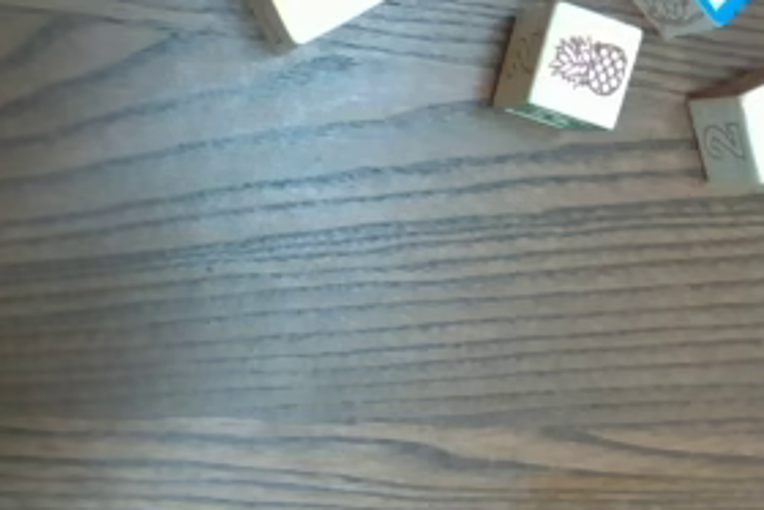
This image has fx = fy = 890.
Prompt: To push the plain pale cube @ 762,118 toward the pale patterned cube @ 574,47, which side of the plain pale cube @ 762,118 does my hand go on, left or right, from the camera's view?
Response: Right.

Prompt: For an observer opposite the camera and looking at it, does the plain pale cube @ 762,118 appear to the right of the pale patterned cube @ 574,47?
Response: No.

